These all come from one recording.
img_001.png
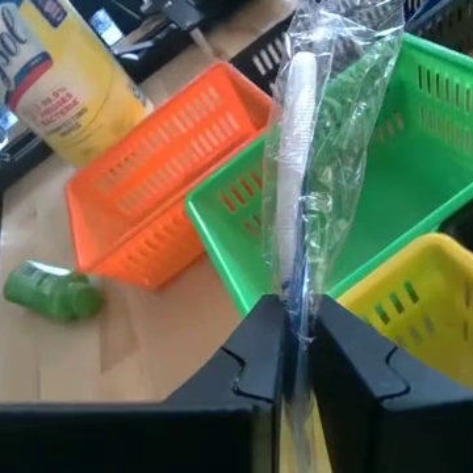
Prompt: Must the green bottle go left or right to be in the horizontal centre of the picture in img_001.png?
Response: right

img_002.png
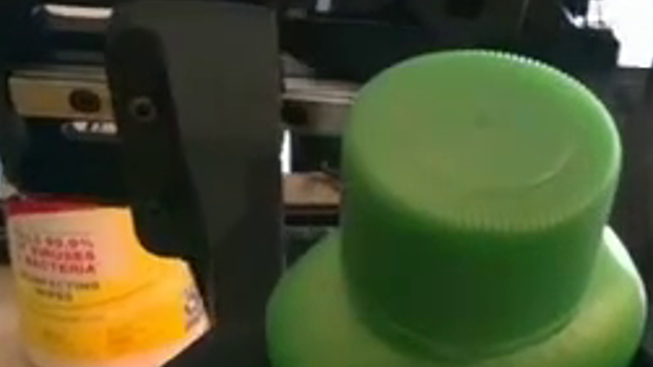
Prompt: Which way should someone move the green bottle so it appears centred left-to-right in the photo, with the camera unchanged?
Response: left

